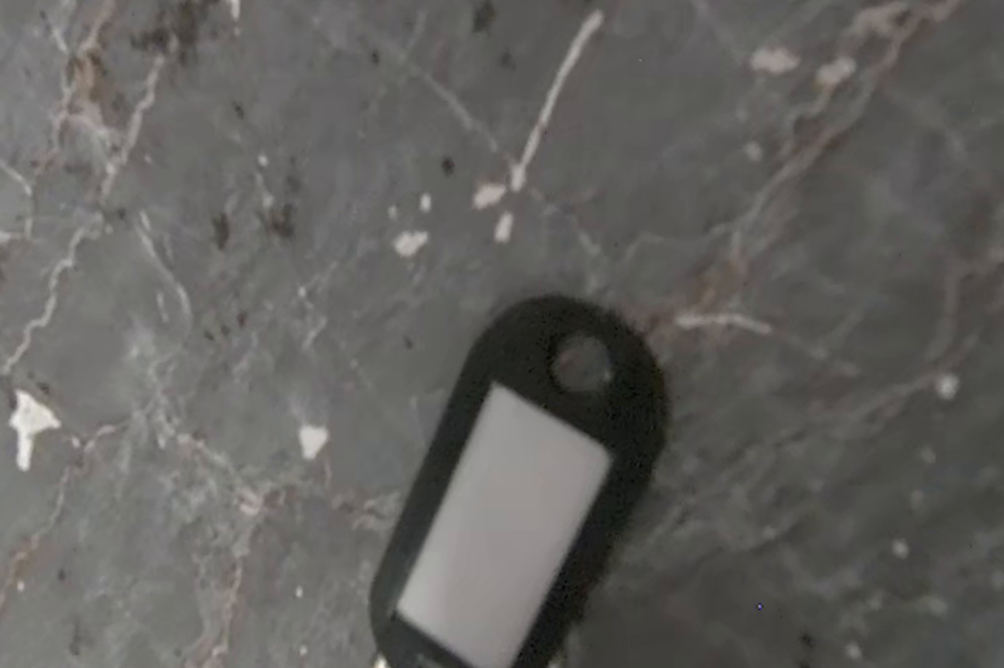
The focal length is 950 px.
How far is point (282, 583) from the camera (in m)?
0.12
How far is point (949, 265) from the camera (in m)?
0.08
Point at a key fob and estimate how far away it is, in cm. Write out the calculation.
Pixel: (544, 447)
Opposite edges: (418, 471), (610, 553)
Span in pixels = √((610 − 418)² + (553 − 471)²) = 209 px
True span ≈ 2.2 cm
Depth = focal length × true span ÷ span in pixels = 950 × 2.2 ÷ 209 = 10.0 cm
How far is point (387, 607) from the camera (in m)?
0.11
